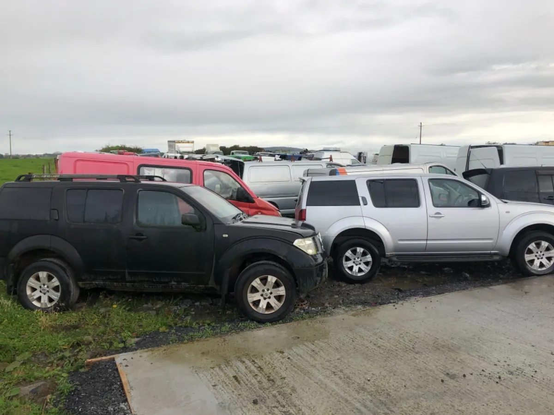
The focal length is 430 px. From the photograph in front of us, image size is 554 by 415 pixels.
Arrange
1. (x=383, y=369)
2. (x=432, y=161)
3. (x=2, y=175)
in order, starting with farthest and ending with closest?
(x=2, y=175), (x=432, y=161), (x=383, y=369)

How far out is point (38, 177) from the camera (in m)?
5.96

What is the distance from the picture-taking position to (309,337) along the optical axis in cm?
464

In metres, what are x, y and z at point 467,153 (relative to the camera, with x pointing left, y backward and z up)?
(-6.36, -14.45, 1.82)

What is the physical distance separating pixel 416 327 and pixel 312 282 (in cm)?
128

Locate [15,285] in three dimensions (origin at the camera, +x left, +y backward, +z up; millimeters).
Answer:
(3384, -5609, -1010)

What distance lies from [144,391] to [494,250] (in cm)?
591

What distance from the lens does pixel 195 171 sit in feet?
29.3

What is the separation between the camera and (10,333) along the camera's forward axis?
15.9 feet

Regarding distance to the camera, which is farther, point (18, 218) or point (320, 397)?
point (18, 218)

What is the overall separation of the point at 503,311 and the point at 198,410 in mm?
4008

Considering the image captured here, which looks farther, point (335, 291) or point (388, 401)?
point (335, 291)

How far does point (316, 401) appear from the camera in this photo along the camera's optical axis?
11.3 feet

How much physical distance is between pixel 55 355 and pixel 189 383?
5.42 ft

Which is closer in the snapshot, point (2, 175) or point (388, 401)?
point (388, 401)

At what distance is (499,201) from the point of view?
7289mm

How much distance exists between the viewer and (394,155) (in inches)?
698

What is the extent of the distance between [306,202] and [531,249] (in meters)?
3.76

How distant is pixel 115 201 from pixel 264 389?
320 cm

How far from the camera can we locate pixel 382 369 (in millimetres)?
3951

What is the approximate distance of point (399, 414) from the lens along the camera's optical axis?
3277 millimetres

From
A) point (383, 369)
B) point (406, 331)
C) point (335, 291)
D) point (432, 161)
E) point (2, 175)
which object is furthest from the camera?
point (2, 175)

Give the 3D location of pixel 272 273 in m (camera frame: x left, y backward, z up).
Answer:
(0.06, -5.16, -0.78)
